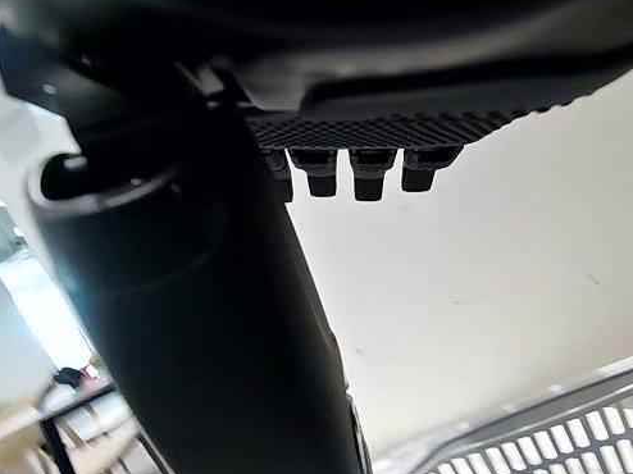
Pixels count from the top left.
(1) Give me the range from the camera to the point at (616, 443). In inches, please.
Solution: 12.2
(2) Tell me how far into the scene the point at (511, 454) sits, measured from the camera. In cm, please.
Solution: 32.9
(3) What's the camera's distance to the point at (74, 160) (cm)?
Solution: 5.5
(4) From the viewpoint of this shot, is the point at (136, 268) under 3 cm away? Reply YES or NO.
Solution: NO
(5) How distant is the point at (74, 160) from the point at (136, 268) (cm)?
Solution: 1.7
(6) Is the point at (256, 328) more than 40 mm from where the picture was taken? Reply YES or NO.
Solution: YES
